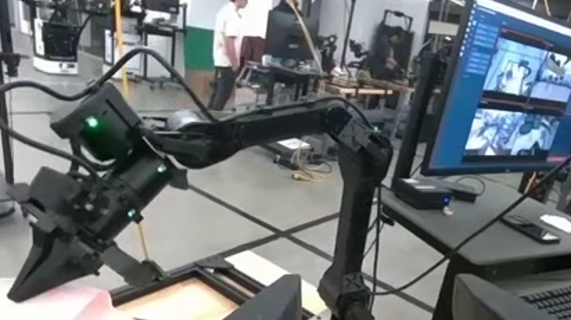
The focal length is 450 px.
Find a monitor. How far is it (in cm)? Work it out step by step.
Location: (527, 63)
Opposite edges: (497, 171), (540, 19)
Size in the image = √((540 - 497)² + (171 - 19)²) = 158 px
True size ≈ 38.4 cm
Distance = focal length · true size / size in the image = 450 · 38.4 / 158 = 109.4 cm
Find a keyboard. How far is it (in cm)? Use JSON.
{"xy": [564, 301], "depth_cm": 95.8}
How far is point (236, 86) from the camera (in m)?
4.876
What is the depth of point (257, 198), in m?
3.741
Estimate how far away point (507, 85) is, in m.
1.095
